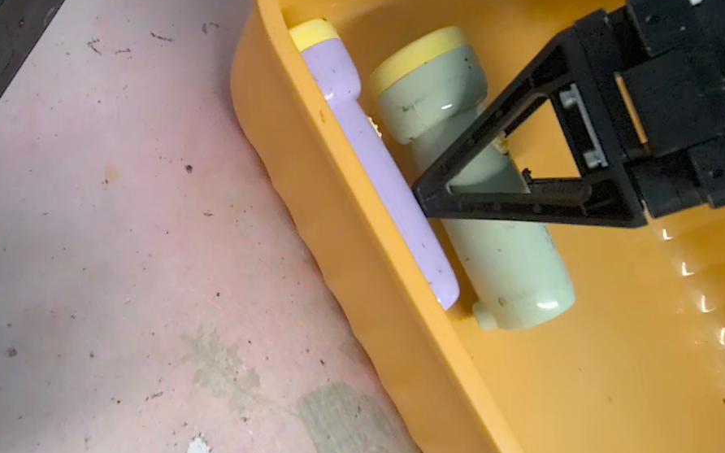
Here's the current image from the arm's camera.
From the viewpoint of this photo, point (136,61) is 22.0 centimetres away.
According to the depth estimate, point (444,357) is 17.2 centimetres from the camera.
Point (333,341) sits 23.6 centimetres from the camera.
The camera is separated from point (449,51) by 24.7 centimetres.
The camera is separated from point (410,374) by 20.6 centimetres.
